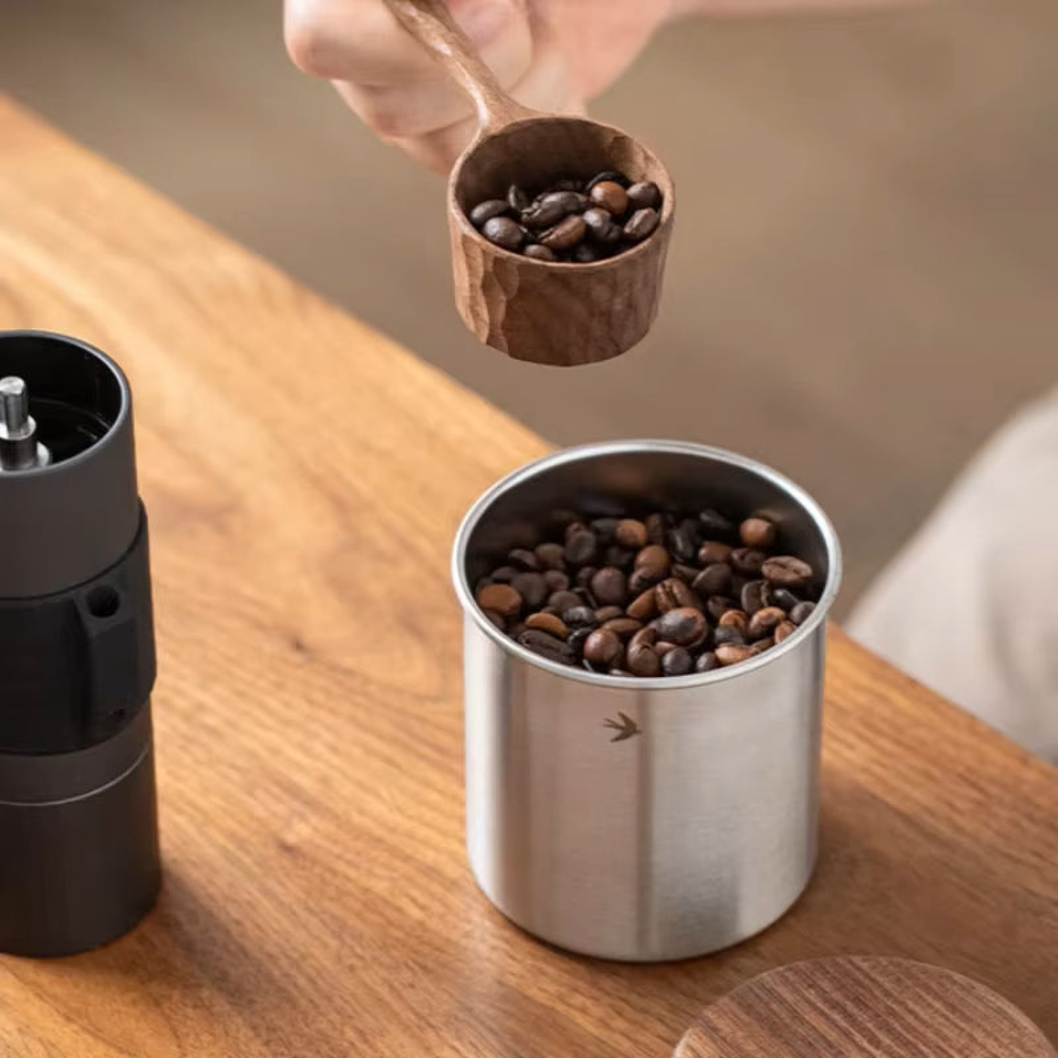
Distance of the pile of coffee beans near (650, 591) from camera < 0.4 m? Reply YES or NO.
NO
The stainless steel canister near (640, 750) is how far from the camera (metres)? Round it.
0.73
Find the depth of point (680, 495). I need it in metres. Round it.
0.80
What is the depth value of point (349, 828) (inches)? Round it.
32
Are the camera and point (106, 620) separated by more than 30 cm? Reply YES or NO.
YES
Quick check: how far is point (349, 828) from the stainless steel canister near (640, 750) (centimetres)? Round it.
11
